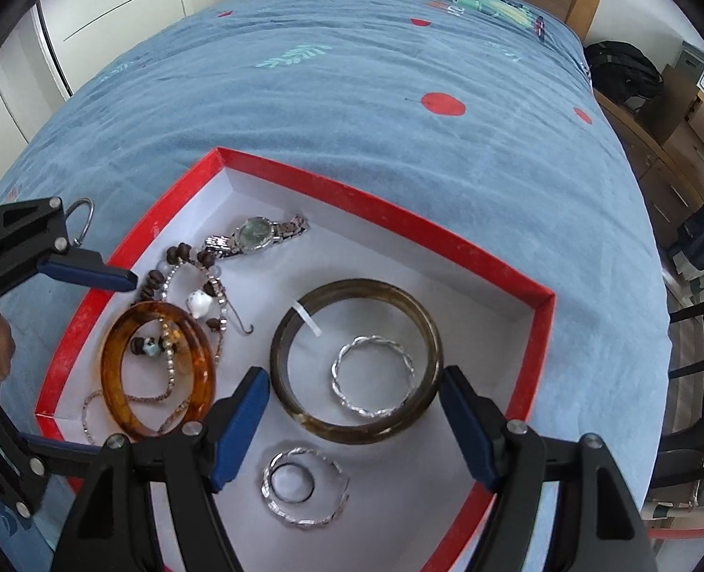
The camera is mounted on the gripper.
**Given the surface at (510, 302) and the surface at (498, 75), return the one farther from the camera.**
The surface at (498, 75) sits farther back.

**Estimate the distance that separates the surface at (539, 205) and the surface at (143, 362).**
roughly 27.3 centimeters

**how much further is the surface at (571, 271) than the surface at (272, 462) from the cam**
3.9 centimeters more distance.

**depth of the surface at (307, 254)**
15.3 centimeters or so.

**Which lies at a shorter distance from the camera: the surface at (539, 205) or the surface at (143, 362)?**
Closer: the surface at (143, 362)

